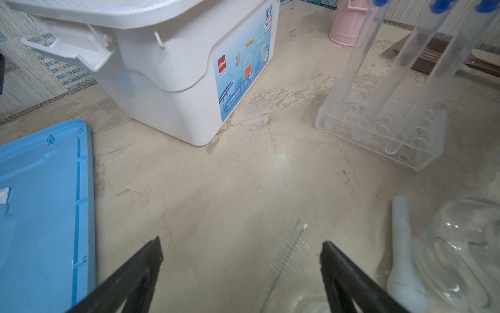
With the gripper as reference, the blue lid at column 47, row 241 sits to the left.
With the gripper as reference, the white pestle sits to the right.
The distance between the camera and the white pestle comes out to 5 inches.
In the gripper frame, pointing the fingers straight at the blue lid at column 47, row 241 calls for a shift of 9 inches left and 4 inches down.
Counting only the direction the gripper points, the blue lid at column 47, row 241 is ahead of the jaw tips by 3 inches.
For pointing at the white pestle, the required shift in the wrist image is down.
